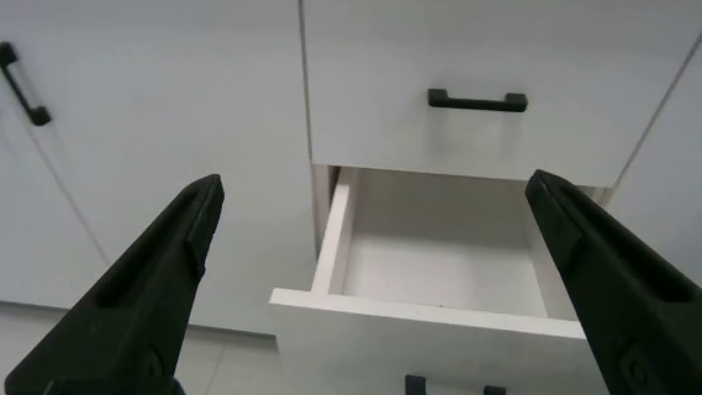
> Point (507, 285) is less than 20 cm from camera, true? (yes/no)
no
> what depth is point (505, 111) at
Use cm. Number only.
42.2
> How far off is point (172, 58) from whoever took this picture (cm)? Number only.
44.7
> Would you say point (505, 389) lies more than 30 cm from where the camera is? (yes/no)
yes
